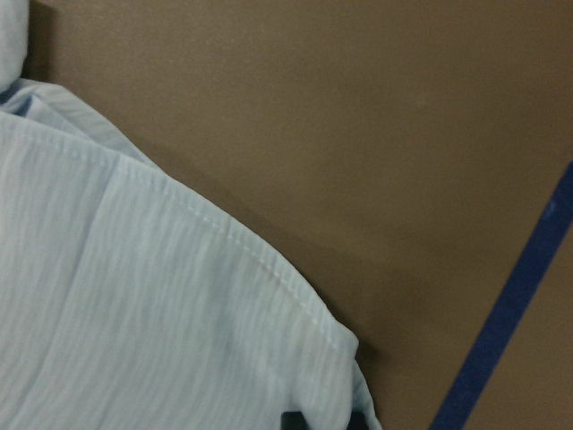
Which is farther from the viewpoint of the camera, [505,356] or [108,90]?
[108,90]

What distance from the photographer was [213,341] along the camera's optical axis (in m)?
0.16

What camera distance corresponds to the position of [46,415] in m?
0.17

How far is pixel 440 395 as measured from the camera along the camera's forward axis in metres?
0.15

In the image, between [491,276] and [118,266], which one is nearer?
[491,276]

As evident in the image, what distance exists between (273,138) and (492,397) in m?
0.12

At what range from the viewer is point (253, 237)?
6.17 inches

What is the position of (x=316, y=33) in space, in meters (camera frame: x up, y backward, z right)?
(0.068, -0.156, 0.011)

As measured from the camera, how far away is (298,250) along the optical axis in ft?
0.51

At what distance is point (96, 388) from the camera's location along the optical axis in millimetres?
168

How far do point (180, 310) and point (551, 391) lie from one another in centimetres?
13.7

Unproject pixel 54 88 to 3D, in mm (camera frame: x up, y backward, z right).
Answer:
(52, -171, -96)

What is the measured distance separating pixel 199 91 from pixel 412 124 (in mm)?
82

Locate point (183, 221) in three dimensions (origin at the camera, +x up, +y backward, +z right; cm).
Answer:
(-0.3, -16.2, -4.1)

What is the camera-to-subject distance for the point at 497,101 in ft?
0.48

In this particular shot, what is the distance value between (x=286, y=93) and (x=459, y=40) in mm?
65

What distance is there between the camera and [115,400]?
6.54 inches

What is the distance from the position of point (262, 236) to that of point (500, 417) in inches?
4.13

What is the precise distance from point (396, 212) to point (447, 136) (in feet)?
0.11

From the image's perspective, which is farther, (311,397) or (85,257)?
(85,257)

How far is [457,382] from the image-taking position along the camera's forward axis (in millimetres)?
146
